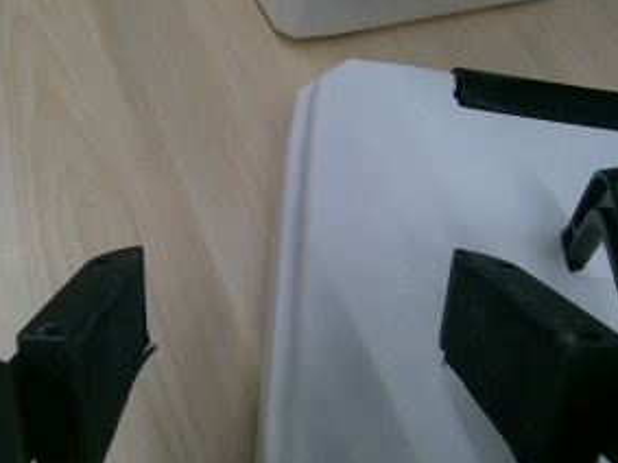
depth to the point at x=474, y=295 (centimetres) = 9.2
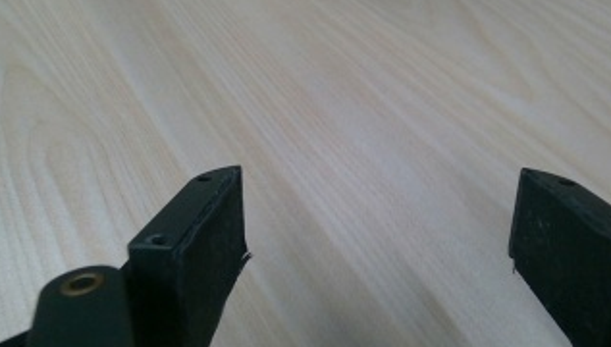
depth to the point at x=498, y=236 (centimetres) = 13.6
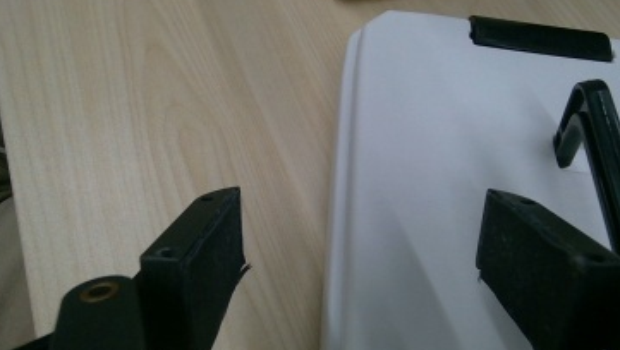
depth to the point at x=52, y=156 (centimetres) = 16.3
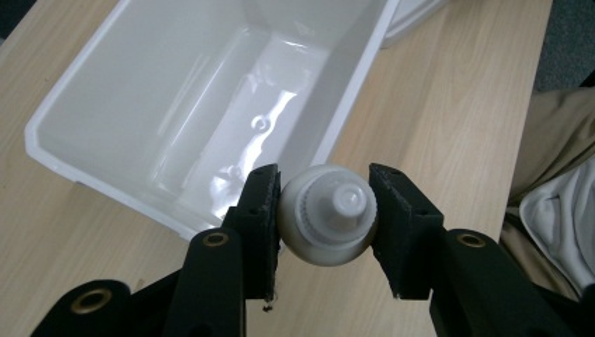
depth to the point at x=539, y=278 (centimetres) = 33.4
